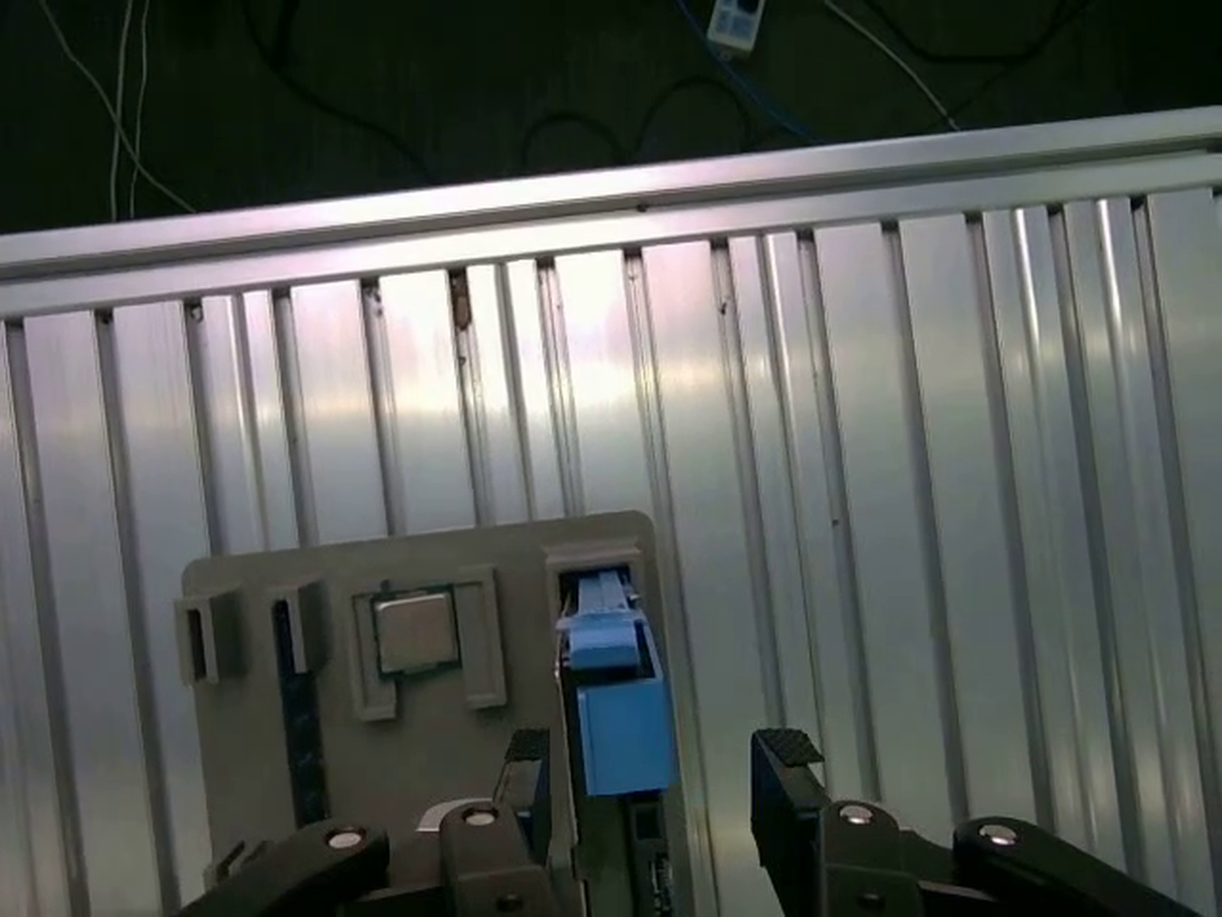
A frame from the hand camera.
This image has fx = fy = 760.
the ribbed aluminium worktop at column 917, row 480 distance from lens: 349 millimetres
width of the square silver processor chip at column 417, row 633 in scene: 32 millimetres
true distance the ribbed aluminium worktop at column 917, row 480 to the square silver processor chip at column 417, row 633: 234 millimetres
